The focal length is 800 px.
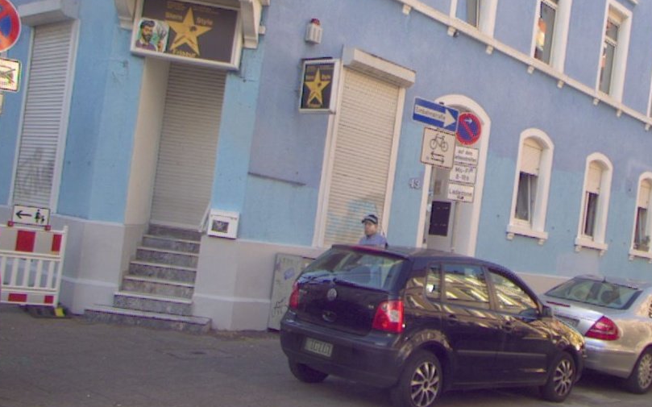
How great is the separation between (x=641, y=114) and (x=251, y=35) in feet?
38.8

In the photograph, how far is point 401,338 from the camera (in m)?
6.82

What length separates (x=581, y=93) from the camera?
16540mm

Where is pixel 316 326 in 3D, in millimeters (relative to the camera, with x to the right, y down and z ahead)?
(-72, 1078, 7312)

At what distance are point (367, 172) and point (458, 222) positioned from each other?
2946 mm

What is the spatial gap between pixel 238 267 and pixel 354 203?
228 cm

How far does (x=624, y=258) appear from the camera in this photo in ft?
60.7

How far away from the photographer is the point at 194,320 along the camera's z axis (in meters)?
10.7

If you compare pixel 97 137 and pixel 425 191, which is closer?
pixel 97 137

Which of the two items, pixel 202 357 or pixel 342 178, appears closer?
pixel 202 357

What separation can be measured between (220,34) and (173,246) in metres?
2.96

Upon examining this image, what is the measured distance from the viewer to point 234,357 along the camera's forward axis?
926 cm

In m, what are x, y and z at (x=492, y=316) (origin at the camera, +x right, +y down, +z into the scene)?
(1.67, 1.09, 7.77)

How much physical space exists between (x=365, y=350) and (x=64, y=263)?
5498mm

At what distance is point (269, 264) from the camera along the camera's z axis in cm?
1107

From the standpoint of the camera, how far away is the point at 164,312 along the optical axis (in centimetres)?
1062

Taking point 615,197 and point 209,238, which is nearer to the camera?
point 209,238

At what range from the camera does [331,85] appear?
1069 cm

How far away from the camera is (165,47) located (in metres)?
10.7

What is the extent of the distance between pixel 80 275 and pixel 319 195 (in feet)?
11.0

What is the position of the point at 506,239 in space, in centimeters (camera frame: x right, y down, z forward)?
(349, 67, 1503)

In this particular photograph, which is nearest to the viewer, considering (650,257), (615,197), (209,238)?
(209,238)

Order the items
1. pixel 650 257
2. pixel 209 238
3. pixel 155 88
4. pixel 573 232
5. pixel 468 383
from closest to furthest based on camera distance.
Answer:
pixel 468 383, pixel 209 238, pixel 155 88, pixel 573 232, pixel 650 257
